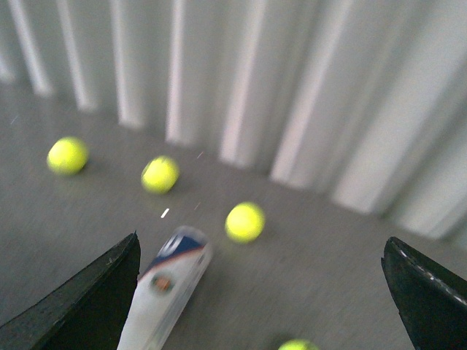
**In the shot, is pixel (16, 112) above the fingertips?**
Yes

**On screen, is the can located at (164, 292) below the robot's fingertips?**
Yes

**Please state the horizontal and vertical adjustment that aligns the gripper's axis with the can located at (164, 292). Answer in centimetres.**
Left: 9.2 centimetres, down: 22.6 centimetres

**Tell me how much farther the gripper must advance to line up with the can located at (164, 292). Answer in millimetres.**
~158 millimetres

